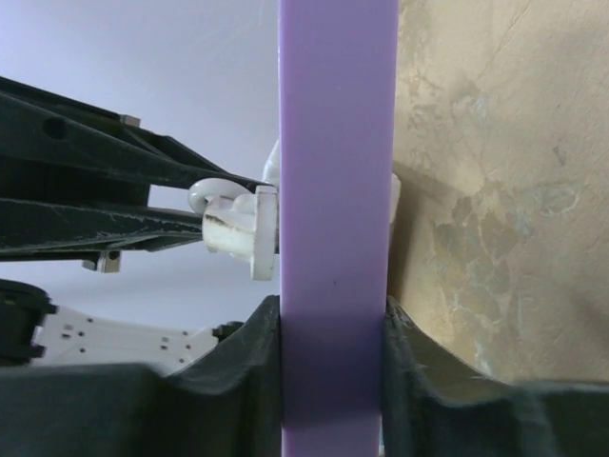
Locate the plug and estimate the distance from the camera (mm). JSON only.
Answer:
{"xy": [239, 226], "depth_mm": 141}

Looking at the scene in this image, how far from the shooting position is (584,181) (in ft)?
0.467

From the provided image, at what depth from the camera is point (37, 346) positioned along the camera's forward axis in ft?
1.496

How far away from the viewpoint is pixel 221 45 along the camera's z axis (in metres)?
0.664

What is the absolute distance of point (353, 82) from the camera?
10.1 cm

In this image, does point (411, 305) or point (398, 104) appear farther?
point (398, 104)

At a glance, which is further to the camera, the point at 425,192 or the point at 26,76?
the point at 26,76

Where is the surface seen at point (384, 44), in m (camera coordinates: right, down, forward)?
(0.019, -0.044, 0.098)

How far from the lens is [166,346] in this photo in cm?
52.9

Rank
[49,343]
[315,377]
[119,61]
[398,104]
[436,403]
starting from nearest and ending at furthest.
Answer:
[436,403] < [315,377] < [398,104] < [49,343] < [119,61]

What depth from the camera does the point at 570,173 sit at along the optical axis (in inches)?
5.88

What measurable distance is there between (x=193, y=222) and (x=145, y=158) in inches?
1.18

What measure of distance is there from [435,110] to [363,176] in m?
0.193

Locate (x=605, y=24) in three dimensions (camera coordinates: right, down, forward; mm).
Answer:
(108, -74, 139)

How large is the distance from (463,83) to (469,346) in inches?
5.88

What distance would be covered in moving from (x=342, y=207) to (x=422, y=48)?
0.245 metres

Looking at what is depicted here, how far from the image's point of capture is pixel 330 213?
107 mm

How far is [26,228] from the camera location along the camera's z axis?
15.4cm
